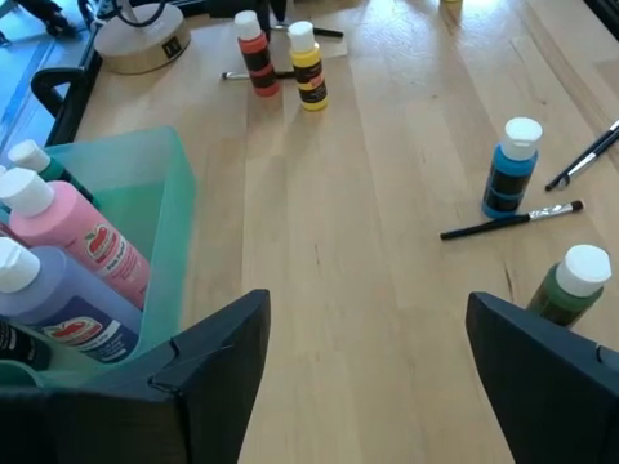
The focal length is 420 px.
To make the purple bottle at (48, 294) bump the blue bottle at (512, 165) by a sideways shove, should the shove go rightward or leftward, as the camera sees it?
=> rightward
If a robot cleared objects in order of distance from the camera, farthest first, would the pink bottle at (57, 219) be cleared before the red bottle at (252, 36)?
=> no
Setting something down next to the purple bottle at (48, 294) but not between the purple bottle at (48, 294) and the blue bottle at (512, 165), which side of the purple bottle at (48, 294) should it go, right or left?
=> left
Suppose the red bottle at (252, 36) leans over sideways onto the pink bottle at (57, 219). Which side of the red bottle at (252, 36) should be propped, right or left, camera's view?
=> left
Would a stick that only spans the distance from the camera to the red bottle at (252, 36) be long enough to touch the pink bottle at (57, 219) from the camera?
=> yes
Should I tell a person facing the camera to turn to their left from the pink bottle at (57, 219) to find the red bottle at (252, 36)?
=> yes
